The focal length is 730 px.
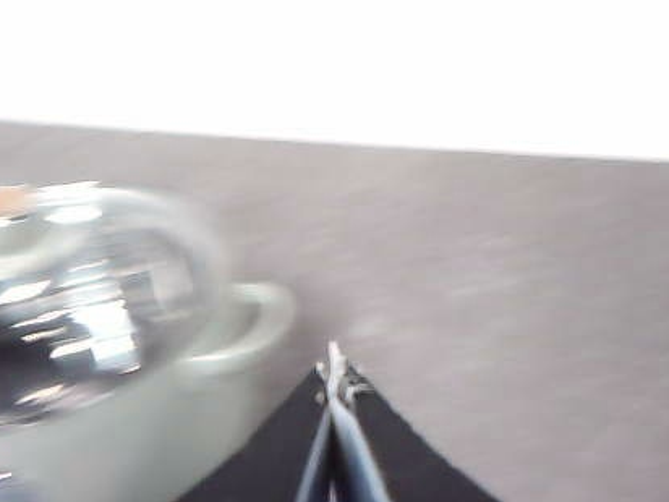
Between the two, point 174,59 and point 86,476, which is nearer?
point 86,476

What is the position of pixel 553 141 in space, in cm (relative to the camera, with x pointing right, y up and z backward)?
(24.2, 12.1, -80.7)

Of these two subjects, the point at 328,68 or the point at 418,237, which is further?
the point at 328,68

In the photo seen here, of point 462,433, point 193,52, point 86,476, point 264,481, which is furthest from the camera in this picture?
point 193,52

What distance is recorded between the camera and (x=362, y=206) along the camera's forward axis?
74.4 centimetres

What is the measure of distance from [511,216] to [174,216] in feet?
1.17

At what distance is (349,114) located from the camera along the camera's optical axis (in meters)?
0.87

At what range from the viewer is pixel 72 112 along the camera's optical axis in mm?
1002

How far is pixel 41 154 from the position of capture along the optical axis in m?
0.92

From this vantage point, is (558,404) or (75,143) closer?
(558,404)

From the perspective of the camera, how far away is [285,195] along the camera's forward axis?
0.78m

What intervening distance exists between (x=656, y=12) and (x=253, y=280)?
1.506 ft

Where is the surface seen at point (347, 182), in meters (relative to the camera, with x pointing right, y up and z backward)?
(0.014, 0.075, -0.791)

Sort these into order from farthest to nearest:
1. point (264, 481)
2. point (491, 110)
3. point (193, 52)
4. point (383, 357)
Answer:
point (193, 52) → point (491, 110) → point (383, 357) → point (264, 481)

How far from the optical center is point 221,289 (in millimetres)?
414

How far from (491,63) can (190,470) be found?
551 millimetres

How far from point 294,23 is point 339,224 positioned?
26.0 cm

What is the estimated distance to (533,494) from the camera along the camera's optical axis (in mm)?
442

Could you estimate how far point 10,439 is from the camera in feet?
1.11

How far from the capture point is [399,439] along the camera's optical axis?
0.10m

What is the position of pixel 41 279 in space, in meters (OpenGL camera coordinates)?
(-0.189, -0.018, -0.473)

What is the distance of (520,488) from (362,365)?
0.15m

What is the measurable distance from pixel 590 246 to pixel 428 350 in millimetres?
200
